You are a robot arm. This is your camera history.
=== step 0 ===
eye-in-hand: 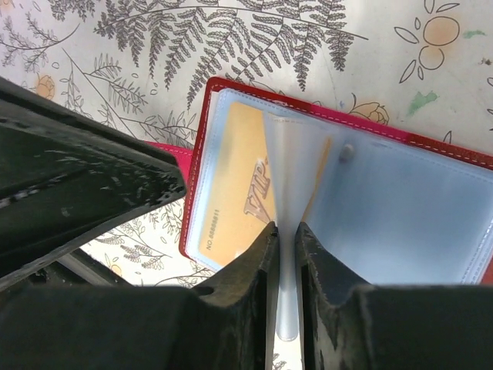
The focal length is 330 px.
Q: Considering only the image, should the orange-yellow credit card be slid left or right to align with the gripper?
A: right
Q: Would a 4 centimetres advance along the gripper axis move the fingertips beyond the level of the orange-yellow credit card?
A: yes
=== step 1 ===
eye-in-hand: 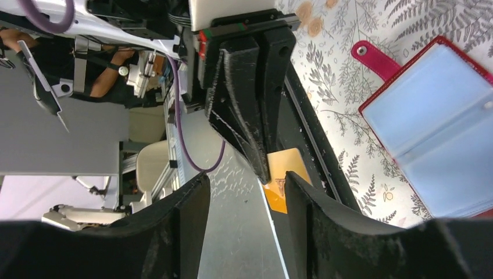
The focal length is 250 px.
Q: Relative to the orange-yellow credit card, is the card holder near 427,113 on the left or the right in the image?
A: right
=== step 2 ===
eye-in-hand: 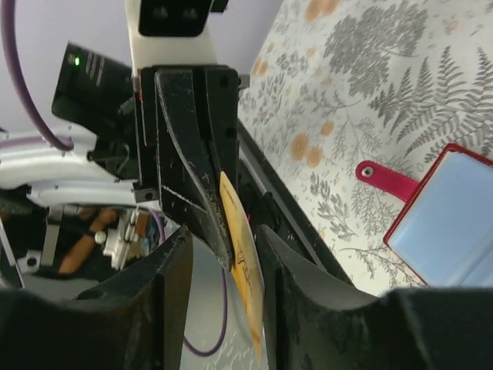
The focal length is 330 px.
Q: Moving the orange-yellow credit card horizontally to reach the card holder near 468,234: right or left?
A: right
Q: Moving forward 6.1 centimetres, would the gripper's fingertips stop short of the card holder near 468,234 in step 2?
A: no
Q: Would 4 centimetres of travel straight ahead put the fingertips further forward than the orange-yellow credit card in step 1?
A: yes
